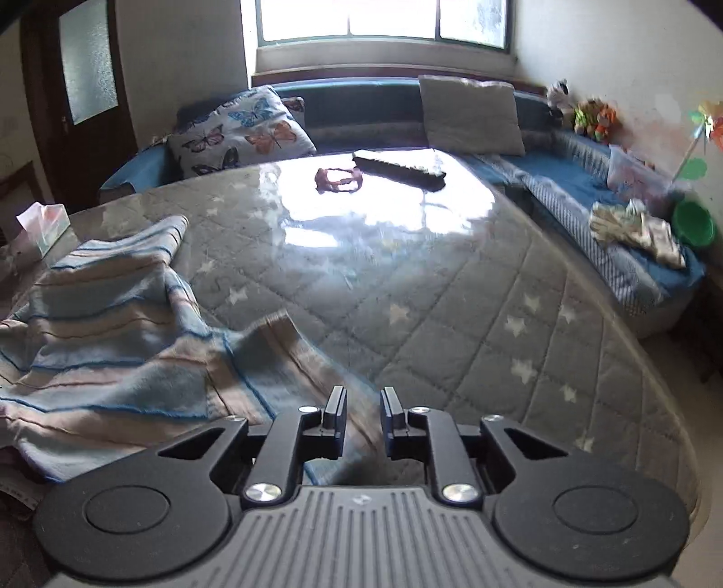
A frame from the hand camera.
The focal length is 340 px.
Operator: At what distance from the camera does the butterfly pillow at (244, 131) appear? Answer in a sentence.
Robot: The depth is 133 centimetres.
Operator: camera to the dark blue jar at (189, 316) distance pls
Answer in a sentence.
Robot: I don't see the dark blue jar anywhere in the frame.
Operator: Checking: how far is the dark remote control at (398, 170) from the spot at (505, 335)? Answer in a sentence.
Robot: The distance is about 35 centimetres.
